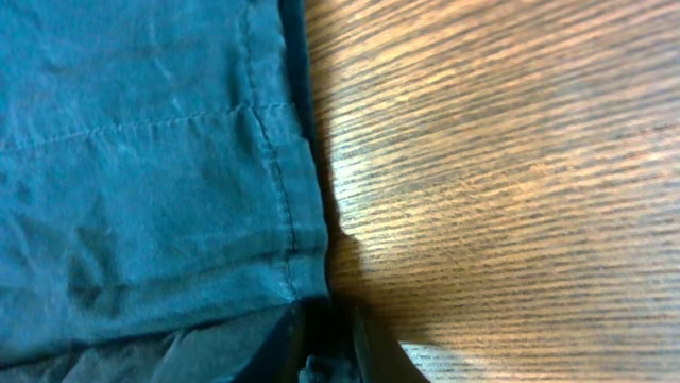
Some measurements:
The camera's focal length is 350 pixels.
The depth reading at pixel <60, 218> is 13 cm.
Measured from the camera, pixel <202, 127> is 10 cm away.
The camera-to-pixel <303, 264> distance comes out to 10 cm.
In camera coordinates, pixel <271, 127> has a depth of 9 cm.
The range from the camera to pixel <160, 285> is 11 cm.
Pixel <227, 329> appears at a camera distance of 11 cm.
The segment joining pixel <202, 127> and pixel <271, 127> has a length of 2 cm.
